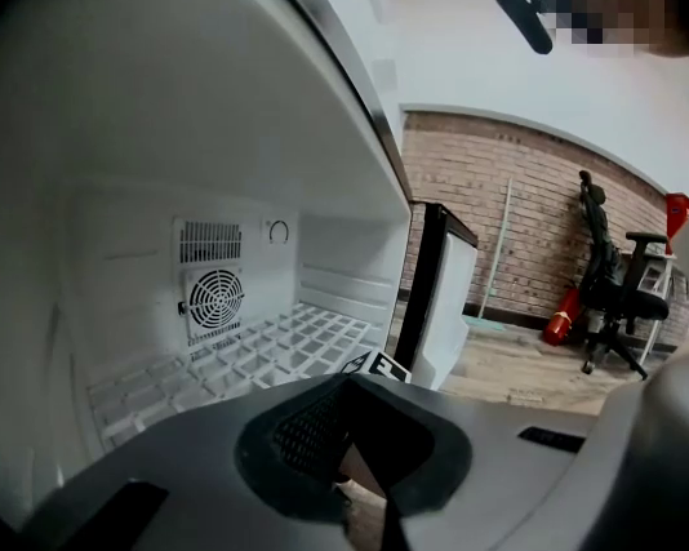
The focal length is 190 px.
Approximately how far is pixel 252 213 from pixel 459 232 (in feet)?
1.309

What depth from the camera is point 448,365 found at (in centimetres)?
51.6

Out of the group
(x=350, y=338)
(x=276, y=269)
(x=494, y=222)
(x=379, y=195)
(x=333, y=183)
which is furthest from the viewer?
(x=494, y=222)

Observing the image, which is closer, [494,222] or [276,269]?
[276,269]

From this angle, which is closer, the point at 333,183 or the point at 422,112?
the point at 333,183

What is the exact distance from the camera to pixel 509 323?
3.710 feet

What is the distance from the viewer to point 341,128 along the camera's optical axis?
77 mm

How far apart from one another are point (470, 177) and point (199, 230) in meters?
1.517

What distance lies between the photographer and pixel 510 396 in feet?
1.539

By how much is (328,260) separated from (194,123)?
11.52 inches

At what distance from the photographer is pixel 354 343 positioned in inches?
10.38

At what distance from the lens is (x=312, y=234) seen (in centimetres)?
35.5

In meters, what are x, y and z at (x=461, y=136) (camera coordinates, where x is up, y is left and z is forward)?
(0.990, -0.820, 1.090)

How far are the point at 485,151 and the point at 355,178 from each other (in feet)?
5.071

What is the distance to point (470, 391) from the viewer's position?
511 mm

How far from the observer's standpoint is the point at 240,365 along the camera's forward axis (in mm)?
184

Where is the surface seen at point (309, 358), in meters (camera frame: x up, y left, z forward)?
(-0.100, 0.043, 0.222)

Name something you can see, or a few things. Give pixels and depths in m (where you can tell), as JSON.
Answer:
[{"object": "fan grille", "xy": [210, 300], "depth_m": 0.222}, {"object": "office chair", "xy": [619, 293]}, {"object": "wire shelf", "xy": [252, 351]}]
